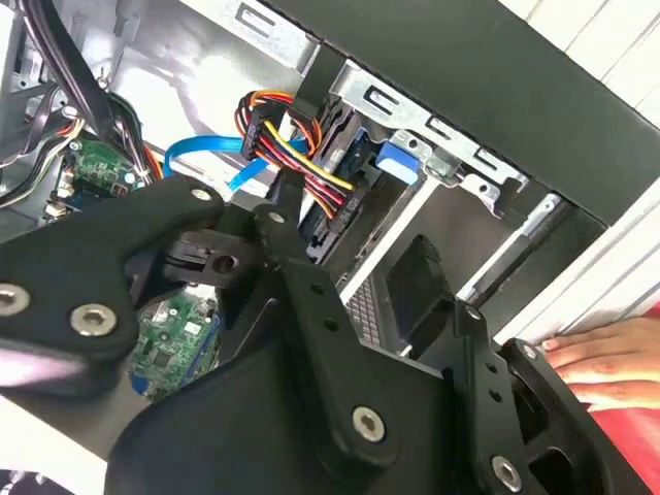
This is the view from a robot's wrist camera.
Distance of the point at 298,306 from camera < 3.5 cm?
No
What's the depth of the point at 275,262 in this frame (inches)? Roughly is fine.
It's 4 in away.
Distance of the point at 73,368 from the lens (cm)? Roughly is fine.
I'd say 6 cm.
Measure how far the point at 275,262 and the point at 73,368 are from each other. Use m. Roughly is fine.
0.05 m or so.
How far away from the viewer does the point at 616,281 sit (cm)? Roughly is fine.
Looks like 40 cm.
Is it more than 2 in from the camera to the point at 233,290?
Yes
